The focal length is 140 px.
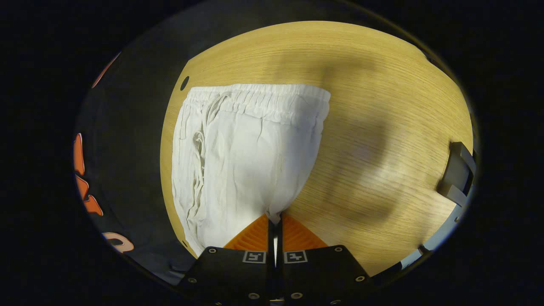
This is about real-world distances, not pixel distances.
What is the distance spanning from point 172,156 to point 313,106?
329 mm

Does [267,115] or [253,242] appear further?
[267,115]

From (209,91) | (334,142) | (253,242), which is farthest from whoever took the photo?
(209,91)

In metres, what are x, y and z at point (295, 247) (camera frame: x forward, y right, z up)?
(0.072, 0.015, -0.070)

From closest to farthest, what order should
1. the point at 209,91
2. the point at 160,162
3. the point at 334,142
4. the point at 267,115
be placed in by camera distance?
the point at 334,142 → the point at 267,115 → the point at 209,91 → the point at 160,162

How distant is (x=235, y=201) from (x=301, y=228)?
87 millimetres

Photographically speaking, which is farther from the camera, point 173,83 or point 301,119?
point 173,83

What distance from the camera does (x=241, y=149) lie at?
0.464 ft

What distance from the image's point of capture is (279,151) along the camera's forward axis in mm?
119

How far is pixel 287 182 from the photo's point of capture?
0.392 ft

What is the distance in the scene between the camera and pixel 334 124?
102 mm

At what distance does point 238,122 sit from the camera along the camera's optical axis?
14.4cm

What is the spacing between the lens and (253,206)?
139mm

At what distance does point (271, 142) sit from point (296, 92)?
5.7 cm

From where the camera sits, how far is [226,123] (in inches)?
6.02

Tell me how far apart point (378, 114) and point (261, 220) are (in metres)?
0.150

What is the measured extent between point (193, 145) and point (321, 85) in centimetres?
20.5

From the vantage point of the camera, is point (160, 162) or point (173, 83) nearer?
point (173, 83)

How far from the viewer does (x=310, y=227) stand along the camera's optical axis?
11.5cm

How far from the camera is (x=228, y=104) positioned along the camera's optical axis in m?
0.153

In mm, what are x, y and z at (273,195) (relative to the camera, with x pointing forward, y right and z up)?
(127, 1, -43)

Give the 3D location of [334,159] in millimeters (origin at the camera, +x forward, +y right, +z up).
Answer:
(104, 50, -3)

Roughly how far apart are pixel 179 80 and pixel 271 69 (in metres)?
0.424
